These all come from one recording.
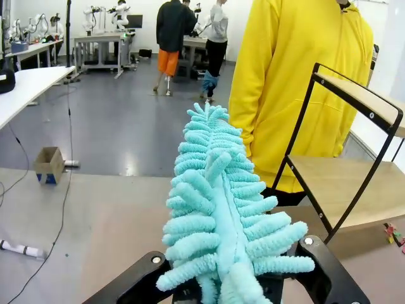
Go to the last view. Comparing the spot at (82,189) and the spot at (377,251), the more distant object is the spot at (82,189).
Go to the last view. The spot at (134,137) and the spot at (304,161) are 2.16 m apart.
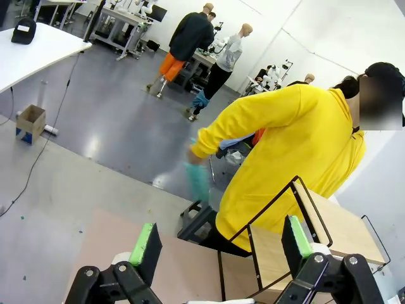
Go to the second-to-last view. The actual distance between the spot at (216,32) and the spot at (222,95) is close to 1.17 m.
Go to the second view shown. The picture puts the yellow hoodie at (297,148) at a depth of 0.63 m.
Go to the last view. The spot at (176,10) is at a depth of 4.75 m.
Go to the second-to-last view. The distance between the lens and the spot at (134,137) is 2.38 m.
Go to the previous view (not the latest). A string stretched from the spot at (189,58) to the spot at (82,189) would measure 3.26 m.
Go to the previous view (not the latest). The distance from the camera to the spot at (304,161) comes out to 0.44 m.
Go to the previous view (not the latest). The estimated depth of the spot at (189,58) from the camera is 4.05 m.
